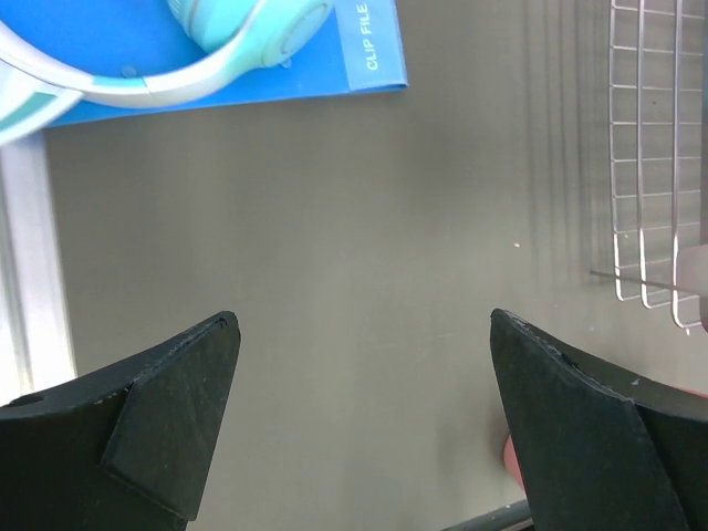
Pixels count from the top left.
1. How far is point (590,514) from point (209,408)?
1: 4.8 centimeters 2: 9.6 centimeters 3: 6.7 centimeters
2
2. I need the depth offset of point (146,89) relative to point (154,396), please.
1: 11.1 centimeters 2: 6.3 centimeters
1
3. is the camera less than 60 centimeters away from point (352,386)
1: No 2: Yes
2
